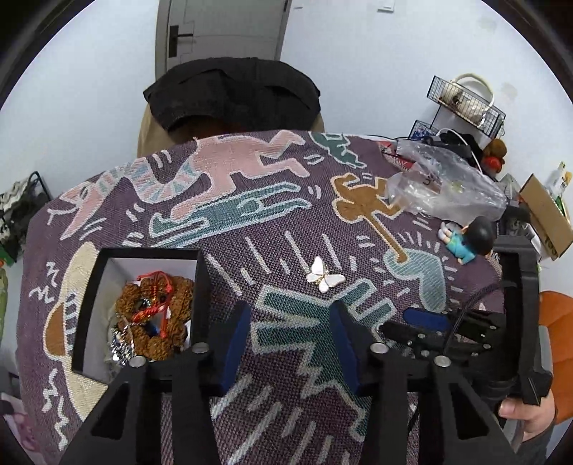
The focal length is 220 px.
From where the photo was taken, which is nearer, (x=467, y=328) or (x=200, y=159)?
(x=467, y=328)

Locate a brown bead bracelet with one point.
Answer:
(154, 322)

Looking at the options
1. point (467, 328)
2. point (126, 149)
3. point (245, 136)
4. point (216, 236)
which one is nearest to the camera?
point (467, 328)

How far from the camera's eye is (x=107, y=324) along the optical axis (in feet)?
0.438

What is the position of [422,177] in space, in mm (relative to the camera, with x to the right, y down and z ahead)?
(259, -138, 355)

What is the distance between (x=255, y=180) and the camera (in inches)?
12.88

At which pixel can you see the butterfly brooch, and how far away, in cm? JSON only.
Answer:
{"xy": [325, 278], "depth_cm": 23.2}

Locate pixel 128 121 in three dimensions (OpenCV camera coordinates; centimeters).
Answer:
(-106.2, -84.8, 99.0)

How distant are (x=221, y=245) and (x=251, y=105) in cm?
43.3

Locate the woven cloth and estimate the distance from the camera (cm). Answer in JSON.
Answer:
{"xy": [272, 229], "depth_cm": 27.0}

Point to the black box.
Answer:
[89,304]

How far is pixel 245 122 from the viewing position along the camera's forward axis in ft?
1.631

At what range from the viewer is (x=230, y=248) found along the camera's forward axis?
24.3 centimetres

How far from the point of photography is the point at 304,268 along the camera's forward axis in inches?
9.58

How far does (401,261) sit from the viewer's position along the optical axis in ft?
0.895

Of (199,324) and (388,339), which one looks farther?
(388,339)

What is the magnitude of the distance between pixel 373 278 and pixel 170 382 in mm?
239

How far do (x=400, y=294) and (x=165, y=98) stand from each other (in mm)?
591

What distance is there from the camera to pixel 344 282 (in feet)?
0.787

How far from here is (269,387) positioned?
0.161 meters
